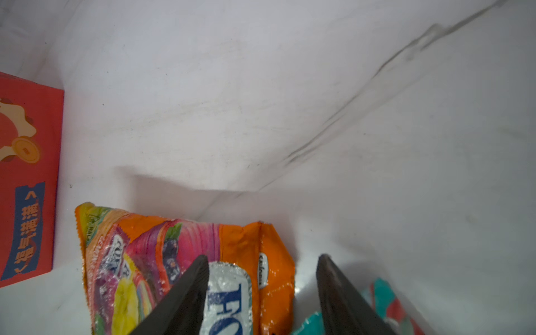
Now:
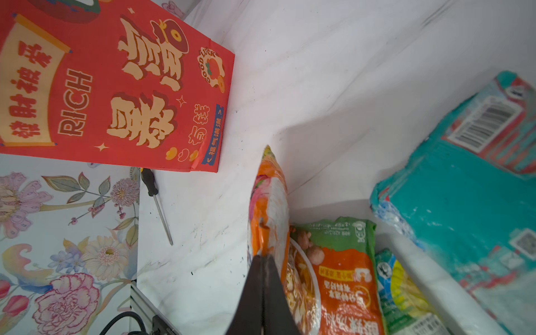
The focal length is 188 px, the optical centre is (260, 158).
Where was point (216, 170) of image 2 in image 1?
[47, 270]
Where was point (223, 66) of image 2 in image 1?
[29, 119]
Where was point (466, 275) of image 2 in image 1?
out of view
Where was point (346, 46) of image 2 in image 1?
[202, 148]
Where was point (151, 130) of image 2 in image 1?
out of view
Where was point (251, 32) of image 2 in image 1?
[82, 64]
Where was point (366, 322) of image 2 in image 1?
out of view
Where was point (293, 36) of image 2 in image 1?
[138, 99]
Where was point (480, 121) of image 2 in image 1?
out of view
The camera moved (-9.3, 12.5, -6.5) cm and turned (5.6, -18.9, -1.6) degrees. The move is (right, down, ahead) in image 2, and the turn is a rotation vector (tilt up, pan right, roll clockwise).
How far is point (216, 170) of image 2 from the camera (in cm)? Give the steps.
Same point in image 1: (47, 270)
Lens distortion: small, but non-square pixels can throw off triangulation
Depth ≈ 35.1 cm
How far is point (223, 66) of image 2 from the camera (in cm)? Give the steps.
Same point in image 1: (29, 119)
Lens distortion: small, but non-square pixels can throw off triangulation
Depth ≈ 31.8 cm
